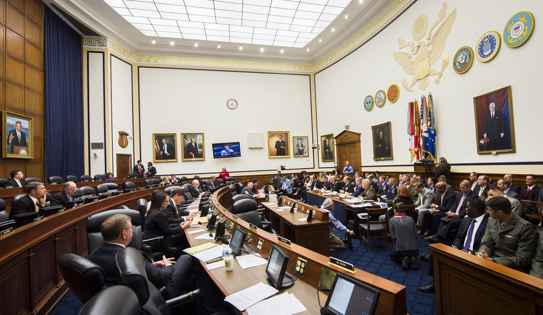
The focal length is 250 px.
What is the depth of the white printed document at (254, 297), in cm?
176.0
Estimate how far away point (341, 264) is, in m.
1.747
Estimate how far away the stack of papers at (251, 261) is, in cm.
241.2
